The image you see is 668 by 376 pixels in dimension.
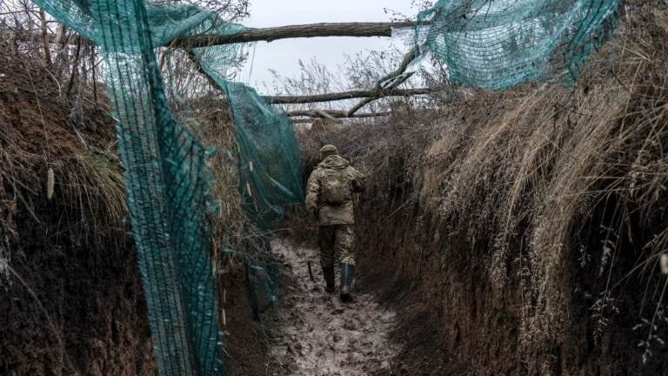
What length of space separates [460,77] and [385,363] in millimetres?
2690

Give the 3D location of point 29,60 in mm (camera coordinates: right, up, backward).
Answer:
(-1829, 764, -3484)

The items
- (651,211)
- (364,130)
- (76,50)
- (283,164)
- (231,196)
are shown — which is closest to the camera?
(651,211)

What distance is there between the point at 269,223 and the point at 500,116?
9.97ft

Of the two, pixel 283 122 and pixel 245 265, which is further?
pixel 283 122

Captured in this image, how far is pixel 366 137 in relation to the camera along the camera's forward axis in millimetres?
9797

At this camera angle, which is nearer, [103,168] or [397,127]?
[103,168]

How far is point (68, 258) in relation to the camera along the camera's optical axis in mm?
2494

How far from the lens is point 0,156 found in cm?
234

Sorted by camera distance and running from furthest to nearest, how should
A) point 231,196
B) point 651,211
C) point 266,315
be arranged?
point 266,315
point 231,196
point 651,211

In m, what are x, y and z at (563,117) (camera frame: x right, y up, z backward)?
(1.23, 0.38, -3.12)

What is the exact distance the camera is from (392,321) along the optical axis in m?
6.27

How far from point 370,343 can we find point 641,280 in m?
4.06

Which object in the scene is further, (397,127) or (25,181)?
(397,127)

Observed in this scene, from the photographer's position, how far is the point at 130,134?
2.12 metres

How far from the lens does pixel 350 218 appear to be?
308 inches

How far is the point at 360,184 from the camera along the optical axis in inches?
312

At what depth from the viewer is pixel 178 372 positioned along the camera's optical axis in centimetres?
227

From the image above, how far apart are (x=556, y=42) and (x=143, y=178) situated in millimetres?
1994

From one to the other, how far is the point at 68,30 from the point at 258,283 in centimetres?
287

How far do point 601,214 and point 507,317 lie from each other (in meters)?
1.19

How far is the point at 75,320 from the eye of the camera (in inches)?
97.3

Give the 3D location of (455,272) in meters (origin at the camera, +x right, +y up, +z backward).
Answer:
(0.97, -0.68, -4.64)
